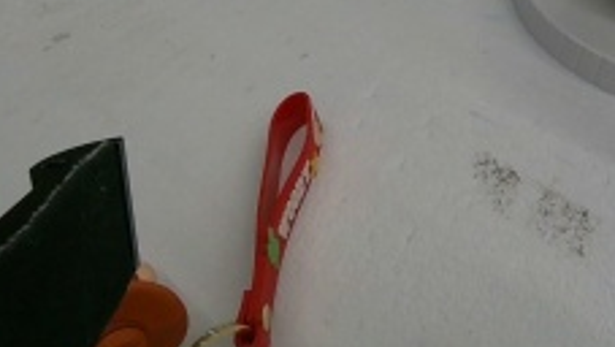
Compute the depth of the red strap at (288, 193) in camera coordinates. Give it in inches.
I'd say 8.1 inches.
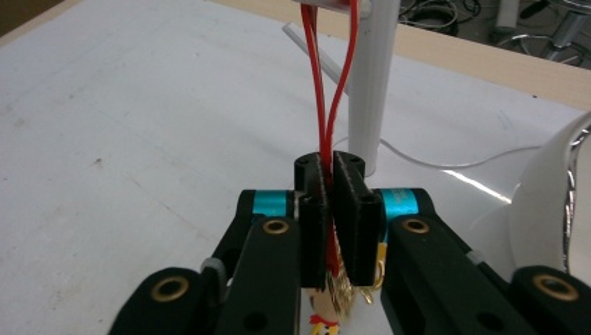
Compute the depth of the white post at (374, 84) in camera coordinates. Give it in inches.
I'd say 5.7 inches.
